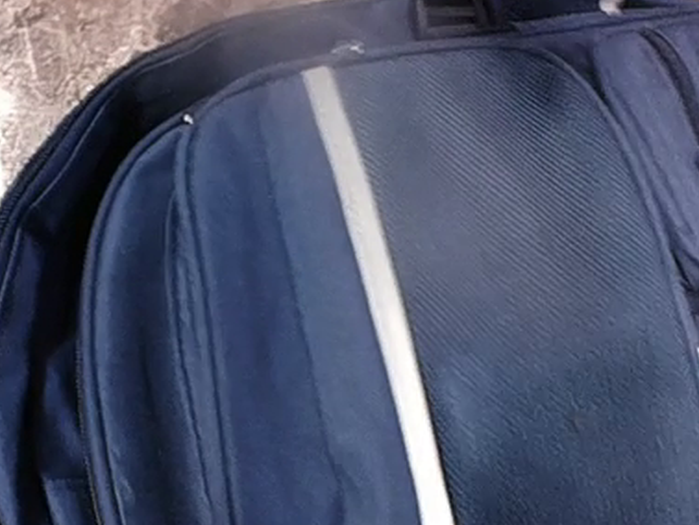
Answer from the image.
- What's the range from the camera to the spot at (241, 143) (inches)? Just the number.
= 7.5
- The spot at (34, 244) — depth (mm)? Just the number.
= 171
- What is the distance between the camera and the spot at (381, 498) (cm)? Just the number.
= 16.3
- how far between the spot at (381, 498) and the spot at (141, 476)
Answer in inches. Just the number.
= 2.5
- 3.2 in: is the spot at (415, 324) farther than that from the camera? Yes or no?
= yes
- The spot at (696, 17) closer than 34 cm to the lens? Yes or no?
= yes
